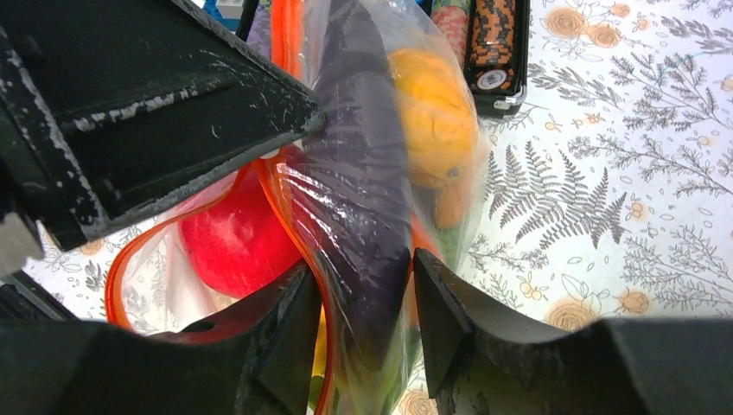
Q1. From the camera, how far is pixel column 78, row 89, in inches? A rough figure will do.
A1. approx. 3in

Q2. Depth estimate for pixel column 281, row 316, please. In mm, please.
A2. approx. 83mm

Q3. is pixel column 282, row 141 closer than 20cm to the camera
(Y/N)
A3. Y

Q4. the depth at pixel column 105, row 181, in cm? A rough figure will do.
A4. approx. 8cm

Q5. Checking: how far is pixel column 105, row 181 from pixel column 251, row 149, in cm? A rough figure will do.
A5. approx. 4cm

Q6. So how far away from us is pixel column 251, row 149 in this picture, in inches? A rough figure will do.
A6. approx. 5in

